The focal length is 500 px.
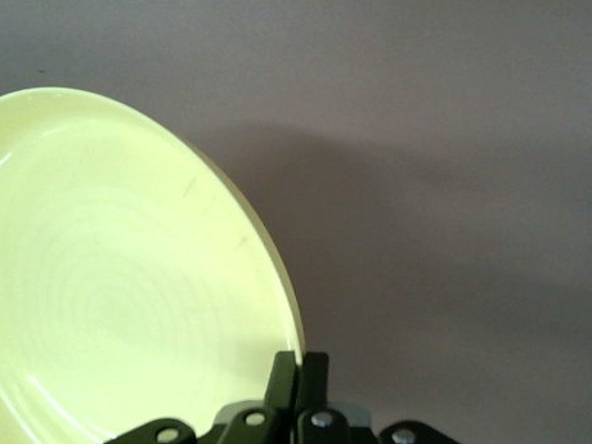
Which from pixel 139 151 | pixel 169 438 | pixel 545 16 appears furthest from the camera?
pixel 545 16

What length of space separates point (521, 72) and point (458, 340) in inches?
7.02

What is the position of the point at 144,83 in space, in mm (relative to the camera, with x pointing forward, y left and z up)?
(321, 96, 89)

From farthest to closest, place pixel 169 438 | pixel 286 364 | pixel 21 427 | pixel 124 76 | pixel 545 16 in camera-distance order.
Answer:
pixel 124 76 → pixel 545 16 → pixel 21 427 → pixel 286 364 → pixel 169 438

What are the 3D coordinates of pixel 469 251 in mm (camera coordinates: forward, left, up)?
(315, -112, -19)

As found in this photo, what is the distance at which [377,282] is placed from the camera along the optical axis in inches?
13.06

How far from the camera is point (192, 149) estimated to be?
0.520 feet

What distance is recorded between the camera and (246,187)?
328mm

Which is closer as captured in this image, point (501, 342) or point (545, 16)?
point (545, 16)

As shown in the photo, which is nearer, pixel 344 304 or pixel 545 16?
pixel 545 16

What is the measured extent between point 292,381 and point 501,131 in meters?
0.219

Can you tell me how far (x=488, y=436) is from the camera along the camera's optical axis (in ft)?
1.146

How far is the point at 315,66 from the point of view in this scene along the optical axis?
30.0 centimetres

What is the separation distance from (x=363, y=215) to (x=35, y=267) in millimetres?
185

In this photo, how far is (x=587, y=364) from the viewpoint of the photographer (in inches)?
12.69

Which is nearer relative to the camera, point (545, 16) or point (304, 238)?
point (545, 16)

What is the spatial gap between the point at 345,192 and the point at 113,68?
167 mm

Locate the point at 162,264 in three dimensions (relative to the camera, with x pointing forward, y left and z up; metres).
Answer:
(0.192, 0.050, -0.016)

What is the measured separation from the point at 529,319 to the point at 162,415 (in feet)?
0.779

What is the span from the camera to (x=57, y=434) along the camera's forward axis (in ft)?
0.743

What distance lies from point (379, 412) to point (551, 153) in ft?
0.701

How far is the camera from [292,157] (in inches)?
12.50

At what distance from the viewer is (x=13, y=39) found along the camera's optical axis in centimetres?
32.9
